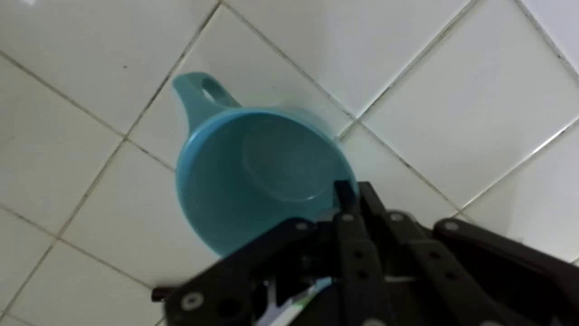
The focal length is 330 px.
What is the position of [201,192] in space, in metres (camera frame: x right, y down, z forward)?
(-0.050, 0.016, 0.187)

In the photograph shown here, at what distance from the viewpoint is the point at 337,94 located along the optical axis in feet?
0.690

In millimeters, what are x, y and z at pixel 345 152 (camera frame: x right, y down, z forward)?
(38, -8, 228)

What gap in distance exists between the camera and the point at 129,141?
0.224 m

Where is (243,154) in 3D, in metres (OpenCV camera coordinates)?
(-0.031, -0.006, 0.215)

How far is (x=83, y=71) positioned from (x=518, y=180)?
0.984 ft

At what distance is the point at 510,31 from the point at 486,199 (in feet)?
0.383

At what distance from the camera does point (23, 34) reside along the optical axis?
0.194 metres

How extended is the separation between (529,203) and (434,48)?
0.142 meters

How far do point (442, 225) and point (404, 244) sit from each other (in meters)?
0.025

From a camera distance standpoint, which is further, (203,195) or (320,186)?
(320,186)

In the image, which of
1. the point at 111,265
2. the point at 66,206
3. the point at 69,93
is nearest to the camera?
the point at 69,93

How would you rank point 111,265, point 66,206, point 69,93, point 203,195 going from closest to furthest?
point 203,195
point 69,93
point 66,206
point 111,265

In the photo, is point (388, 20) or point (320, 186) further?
point (320, 186)

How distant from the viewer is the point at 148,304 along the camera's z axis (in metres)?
0.291

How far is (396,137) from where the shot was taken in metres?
0.223

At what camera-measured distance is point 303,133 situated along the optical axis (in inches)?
8.30

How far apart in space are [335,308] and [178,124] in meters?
0.171

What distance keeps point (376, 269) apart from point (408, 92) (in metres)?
0.150

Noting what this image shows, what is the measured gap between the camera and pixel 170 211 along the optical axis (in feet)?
0.816

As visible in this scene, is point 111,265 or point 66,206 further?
point 111,265

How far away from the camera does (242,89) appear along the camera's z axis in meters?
0.208

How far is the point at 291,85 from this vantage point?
0.681 feet
